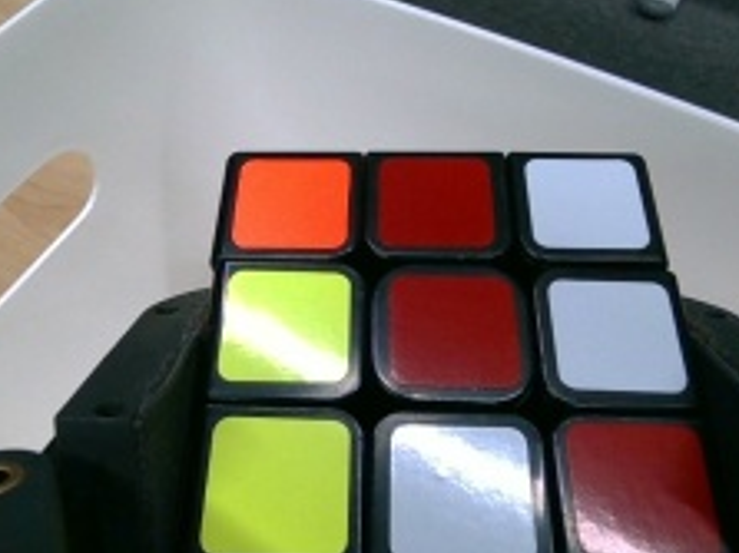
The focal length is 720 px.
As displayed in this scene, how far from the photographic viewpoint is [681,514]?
0.254 ft

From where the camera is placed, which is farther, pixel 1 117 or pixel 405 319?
pixel 1 117

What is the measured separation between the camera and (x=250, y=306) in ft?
0.302

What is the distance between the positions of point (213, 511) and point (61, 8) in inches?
5.86

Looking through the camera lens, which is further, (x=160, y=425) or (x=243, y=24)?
(x=243, y=24)

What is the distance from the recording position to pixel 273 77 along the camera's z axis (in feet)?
0.684

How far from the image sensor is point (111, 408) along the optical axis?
0.231 feet

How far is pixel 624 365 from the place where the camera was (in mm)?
86

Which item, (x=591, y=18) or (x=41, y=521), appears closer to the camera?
(x=41, y=521)

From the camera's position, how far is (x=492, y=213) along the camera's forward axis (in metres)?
0.100

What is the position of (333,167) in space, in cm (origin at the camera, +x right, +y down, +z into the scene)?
(-0.5, -1.6, 10.7)

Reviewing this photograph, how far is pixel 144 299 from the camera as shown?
10.25 inches

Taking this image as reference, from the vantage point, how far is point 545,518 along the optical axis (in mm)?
77

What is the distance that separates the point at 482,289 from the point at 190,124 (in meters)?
0.159

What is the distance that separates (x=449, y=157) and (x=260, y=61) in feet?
0.375

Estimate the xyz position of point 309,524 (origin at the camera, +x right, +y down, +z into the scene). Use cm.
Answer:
(-0.6, 2.7, 7.7)

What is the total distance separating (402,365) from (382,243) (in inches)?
0.72
